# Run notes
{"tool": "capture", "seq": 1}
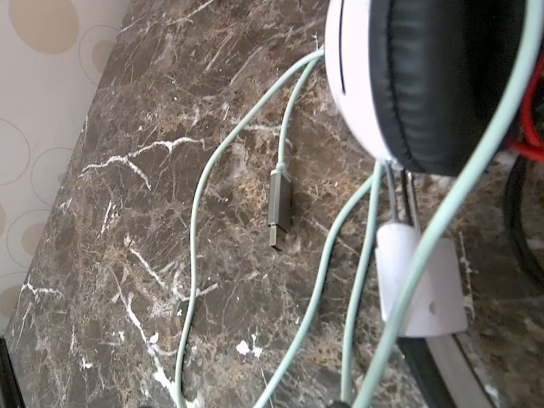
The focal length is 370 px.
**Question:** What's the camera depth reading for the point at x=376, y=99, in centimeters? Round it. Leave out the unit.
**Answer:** 12

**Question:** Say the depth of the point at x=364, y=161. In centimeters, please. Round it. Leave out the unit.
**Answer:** 21

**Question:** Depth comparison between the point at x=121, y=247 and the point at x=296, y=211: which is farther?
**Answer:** point at x=121, y=247

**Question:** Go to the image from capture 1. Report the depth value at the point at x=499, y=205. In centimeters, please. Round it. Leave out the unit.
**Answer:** 16

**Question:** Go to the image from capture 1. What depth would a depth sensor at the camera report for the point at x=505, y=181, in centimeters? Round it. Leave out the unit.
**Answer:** 17

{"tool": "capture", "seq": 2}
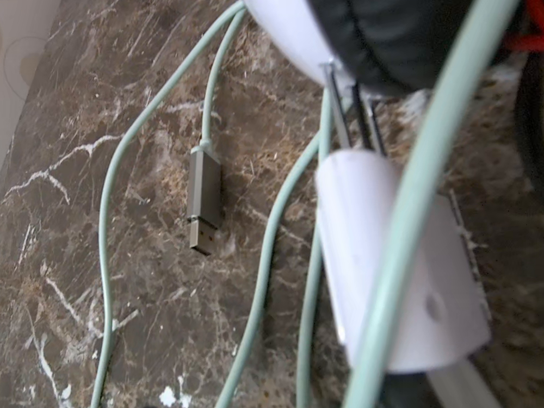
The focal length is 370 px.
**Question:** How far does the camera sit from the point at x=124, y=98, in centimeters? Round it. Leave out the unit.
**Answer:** 28

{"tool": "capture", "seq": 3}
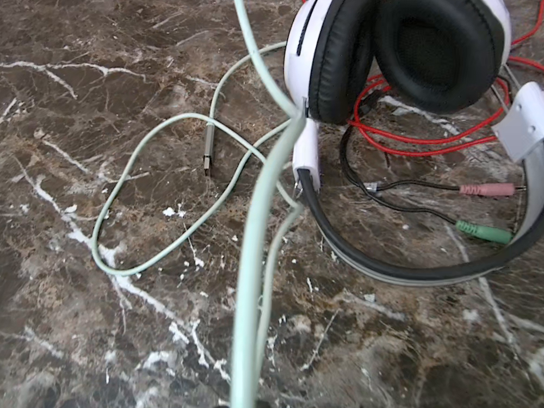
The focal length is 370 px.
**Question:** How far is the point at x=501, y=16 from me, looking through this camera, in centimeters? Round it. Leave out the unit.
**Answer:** 25

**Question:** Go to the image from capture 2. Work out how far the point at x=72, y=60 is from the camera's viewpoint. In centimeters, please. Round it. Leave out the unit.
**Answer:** 41

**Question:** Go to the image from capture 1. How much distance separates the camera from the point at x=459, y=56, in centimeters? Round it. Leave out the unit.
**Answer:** 11

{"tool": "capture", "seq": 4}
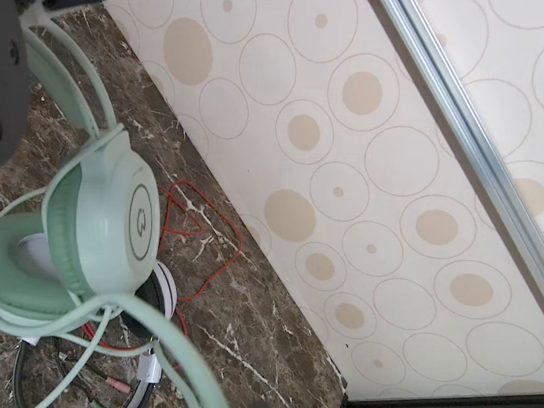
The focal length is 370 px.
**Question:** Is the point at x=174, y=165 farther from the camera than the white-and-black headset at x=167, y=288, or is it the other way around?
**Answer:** point at x=174, y=165

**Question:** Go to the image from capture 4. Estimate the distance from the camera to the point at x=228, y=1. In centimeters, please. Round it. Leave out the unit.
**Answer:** 58

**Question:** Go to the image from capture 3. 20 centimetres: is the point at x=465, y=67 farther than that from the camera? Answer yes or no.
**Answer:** yes

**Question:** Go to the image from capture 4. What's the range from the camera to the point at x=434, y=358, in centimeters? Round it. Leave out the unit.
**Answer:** 69

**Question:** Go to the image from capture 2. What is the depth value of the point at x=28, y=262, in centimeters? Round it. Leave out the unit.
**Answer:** 32

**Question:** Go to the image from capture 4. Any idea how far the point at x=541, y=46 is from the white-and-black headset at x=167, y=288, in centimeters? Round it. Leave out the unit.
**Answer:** 51

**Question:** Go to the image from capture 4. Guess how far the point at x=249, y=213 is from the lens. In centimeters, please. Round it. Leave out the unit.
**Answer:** 74

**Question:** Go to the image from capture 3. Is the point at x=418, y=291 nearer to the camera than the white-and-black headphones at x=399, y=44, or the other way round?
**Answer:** point at x=418, y=291

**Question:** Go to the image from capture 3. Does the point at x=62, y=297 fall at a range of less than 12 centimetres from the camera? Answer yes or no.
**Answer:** no

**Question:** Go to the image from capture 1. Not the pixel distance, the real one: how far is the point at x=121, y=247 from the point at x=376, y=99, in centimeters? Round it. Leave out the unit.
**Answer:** 33

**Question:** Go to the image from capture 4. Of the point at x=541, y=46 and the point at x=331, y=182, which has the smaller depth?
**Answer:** point at x=541, y=46

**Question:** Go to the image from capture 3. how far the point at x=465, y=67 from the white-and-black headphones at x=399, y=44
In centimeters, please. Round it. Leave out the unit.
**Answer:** 6

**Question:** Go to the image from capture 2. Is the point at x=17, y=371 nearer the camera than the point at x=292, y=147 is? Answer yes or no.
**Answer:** no

